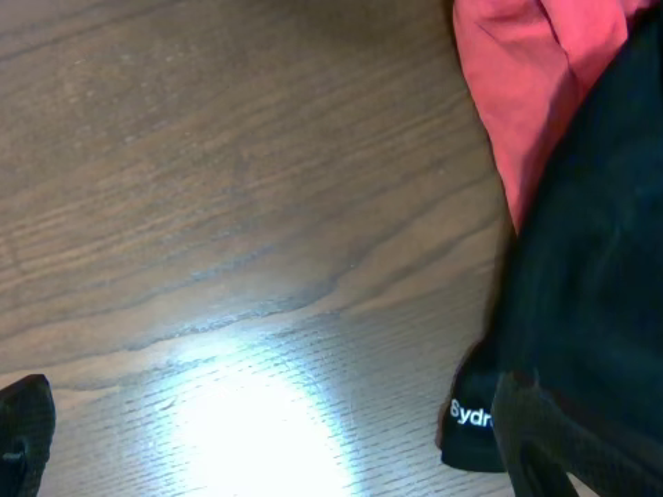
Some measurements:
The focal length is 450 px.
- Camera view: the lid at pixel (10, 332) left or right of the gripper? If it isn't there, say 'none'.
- none
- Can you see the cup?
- No.
- Where in the image can you see the black garment? If it isn't there, say 'none'.
- (605, 262)
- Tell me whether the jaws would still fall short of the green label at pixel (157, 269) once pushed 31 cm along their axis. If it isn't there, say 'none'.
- none
